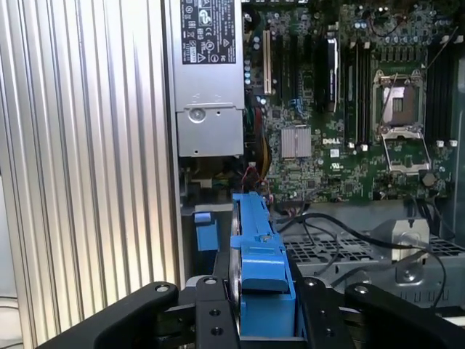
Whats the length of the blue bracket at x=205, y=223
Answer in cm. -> Looks like 4.0 cm.
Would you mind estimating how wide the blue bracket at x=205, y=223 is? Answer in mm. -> 21 mm wide.
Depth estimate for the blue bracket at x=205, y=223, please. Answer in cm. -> Approximately 29.2 cm.
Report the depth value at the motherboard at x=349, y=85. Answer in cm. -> 40.2 cm from the camera.
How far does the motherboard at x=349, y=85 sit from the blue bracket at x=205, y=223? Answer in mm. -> Just about 283 mm.
